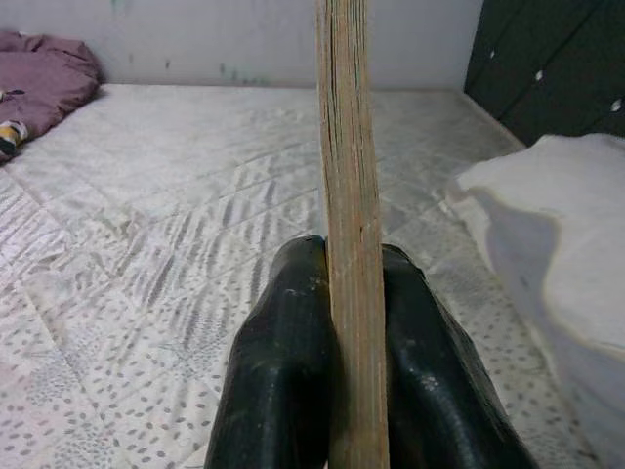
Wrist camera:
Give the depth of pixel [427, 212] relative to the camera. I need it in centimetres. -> 76.1 cm.
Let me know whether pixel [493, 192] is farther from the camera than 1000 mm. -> No.
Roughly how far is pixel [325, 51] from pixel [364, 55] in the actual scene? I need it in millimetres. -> 8 mm.
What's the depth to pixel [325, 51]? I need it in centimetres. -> 7.8 cm.
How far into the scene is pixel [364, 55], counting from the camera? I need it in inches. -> 3.0 in.
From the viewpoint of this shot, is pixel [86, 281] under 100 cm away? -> Yes.
